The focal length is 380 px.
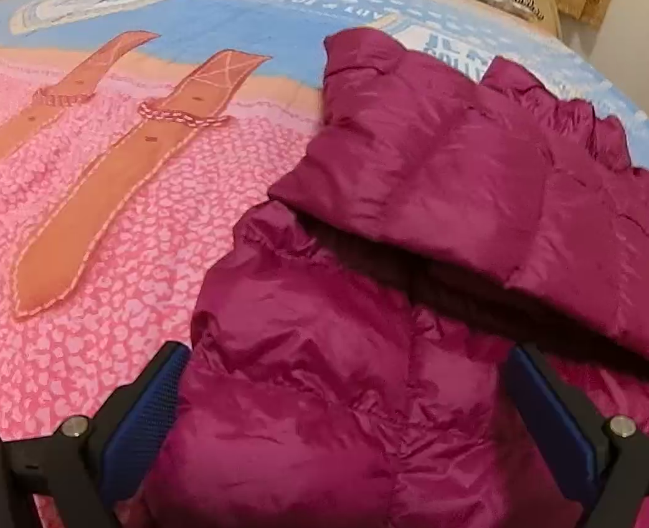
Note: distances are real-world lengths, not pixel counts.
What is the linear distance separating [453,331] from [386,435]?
4.4cm

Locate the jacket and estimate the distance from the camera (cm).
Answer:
[420,248], 11.5 cm

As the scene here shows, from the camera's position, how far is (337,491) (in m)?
0.09

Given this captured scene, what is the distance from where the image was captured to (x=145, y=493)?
8.2cm

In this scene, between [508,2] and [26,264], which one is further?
[508,2]

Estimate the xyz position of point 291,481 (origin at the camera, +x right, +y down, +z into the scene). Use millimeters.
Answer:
(-9, 56, 86)

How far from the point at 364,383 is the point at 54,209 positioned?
15.1 centimetres

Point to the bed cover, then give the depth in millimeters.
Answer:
[46, 217], 137 millimeters

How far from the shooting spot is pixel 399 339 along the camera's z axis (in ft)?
0.39

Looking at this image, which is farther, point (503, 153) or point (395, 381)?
point (503, 153)

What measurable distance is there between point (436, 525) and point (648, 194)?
31.9 centimetres

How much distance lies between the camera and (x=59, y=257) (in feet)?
0.42

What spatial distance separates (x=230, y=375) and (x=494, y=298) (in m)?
0.09

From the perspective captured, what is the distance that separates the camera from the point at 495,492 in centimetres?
9.2

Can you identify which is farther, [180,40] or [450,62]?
[450,62]

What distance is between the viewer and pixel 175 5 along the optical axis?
1.207 feet

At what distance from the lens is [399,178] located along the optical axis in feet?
0.43

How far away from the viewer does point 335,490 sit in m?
0.09

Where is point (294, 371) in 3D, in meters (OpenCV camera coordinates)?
(-0.009, 0.031, 0.106)
